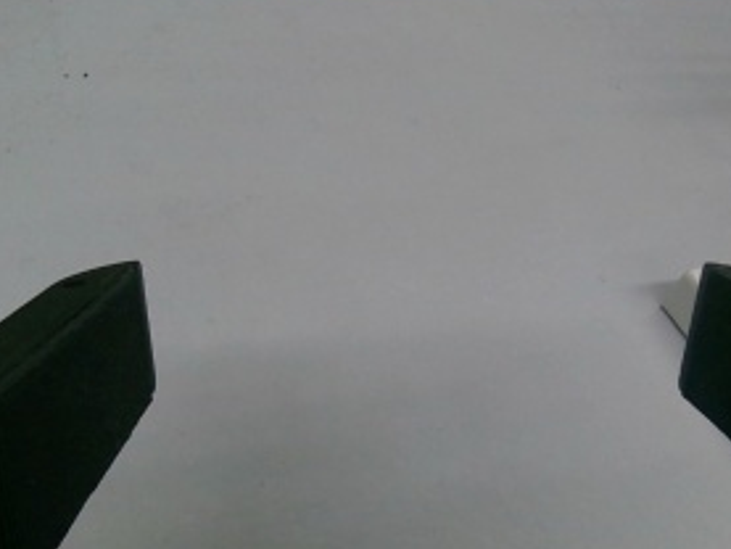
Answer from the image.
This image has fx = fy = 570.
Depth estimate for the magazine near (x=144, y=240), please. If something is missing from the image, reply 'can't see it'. can't see it
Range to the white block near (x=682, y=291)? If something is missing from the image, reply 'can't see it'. 0.198 metres.
